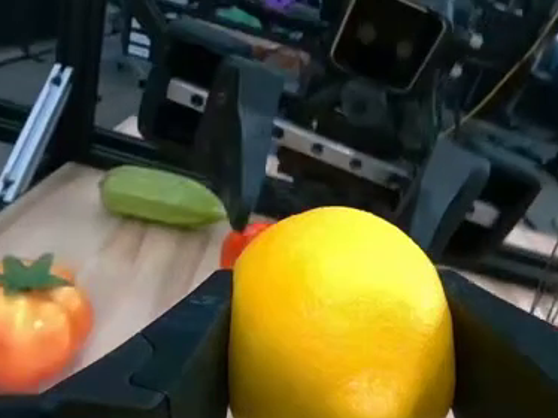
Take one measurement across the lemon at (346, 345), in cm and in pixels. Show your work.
Physical size ~ 4.0 cm
Endpoints: (230, 345), (452, 345)
Size in the image = 452 - 230 = 222 px
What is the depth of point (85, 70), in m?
0.510
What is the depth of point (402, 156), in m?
0.232
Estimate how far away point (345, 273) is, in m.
0.085
